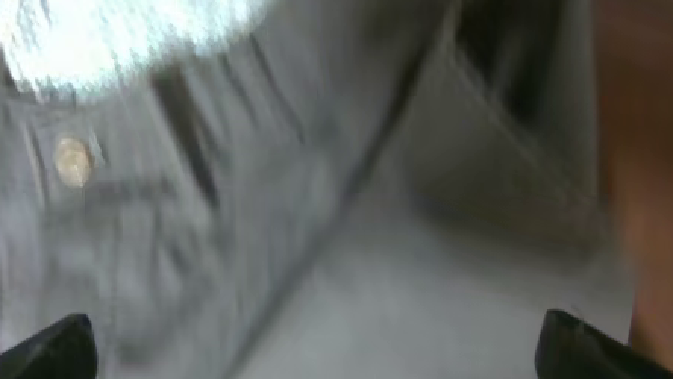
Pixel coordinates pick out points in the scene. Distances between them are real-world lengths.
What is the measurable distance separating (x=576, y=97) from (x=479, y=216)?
0.05 m

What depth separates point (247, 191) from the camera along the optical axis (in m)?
0.19

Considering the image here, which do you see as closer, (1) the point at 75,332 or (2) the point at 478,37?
(1) the point at 75,332

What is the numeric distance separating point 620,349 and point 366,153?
11.8 centimetres

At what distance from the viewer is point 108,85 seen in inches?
7.71

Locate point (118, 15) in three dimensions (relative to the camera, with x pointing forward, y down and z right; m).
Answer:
(0.194, -0.071, -0.089)

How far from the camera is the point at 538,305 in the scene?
7.12 inches

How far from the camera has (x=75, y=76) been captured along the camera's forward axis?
0.647 ft

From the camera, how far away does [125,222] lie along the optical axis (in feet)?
0.65

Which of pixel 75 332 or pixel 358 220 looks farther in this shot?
pixel 358 220

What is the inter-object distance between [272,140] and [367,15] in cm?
5.9

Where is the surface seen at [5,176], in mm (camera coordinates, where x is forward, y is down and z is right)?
(204, -5, -143)

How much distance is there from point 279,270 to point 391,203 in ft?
0.17

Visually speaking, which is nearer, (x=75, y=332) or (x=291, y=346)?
(x=75, y=332)

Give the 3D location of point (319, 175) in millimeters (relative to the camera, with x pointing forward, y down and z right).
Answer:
(188, -6, -7)

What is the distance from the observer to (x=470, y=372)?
0.18 m

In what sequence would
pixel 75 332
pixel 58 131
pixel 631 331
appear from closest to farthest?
pixel 75 332, pixel 631 331, pixel 58 131

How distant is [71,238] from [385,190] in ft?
0.43

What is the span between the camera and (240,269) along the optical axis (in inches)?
7.62

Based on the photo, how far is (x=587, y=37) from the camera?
174mm

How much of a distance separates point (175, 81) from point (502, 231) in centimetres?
13.8

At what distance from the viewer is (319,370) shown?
19.2 cm

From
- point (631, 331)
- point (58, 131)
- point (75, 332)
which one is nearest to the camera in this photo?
point (75, 332)
